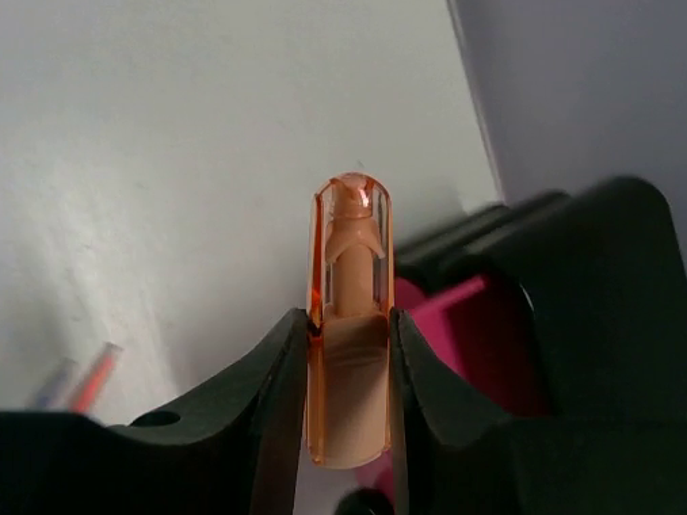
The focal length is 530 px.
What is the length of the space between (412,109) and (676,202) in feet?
0.796

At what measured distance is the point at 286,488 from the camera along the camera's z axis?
10.4cm

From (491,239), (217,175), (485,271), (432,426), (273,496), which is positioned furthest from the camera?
(217,175)

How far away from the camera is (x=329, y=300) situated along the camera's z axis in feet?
0.445

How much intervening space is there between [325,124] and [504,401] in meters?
0.256

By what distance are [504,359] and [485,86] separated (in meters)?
0.354

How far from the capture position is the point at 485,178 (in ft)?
1.779

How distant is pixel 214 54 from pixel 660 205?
0.333 m

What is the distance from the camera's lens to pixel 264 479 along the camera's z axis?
83 millimetres

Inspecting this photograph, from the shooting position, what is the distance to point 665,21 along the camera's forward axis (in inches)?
15.74

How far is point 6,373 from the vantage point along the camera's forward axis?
0.290 meters

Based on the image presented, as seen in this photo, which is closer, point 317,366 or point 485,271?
point 317,366

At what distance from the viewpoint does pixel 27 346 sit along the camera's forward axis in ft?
0.976

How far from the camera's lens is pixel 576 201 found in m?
0.329

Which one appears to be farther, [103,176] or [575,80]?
[575,80]

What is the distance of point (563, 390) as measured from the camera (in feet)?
0.894

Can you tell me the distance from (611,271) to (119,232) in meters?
0.301

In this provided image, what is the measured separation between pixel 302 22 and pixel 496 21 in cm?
20.9

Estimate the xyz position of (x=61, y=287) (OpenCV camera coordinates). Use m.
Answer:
(-0.161, 0.017, 0.310)

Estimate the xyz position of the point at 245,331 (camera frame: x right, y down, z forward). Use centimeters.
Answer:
(-6.7, 5.1, 37.2)

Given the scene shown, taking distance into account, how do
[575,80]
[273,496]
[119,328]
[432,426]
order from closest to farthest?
[432,426]
[273,496]
[119,328]
[575,80]

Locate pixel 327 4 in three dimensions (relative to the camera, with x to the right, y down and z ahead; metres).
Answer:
(-0.013, -0.212, 0.447)

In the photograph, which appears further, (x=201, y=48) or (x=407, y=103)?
(x=407, y=103)
